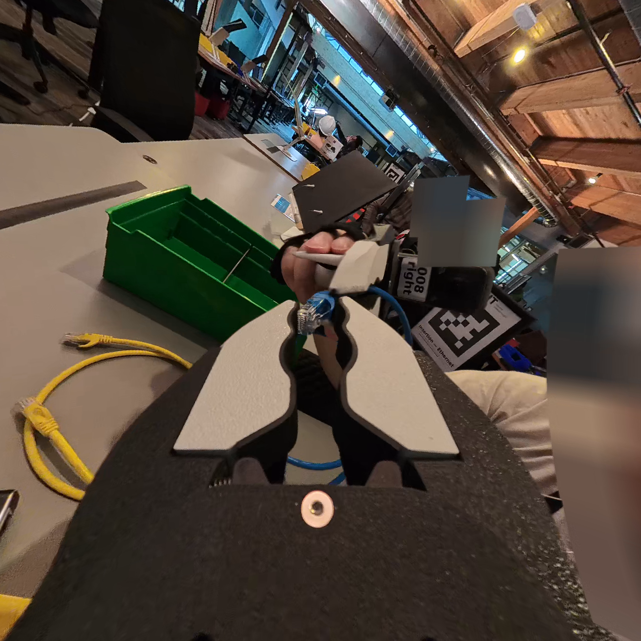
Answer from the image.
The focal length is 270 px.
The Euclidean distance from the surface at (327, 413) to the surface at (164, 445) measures 0.39 meters.
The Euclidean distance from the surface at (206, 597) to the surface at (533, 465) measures 0.46 meters.
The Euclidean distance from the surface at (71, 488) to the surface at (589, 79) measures 5.57 meters.
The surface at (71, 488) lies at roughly 0.21 meters from the camera.
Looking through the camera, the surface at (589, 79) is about 3.29 meters away.
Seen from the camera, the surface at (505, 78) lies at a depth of 4.50 meters.
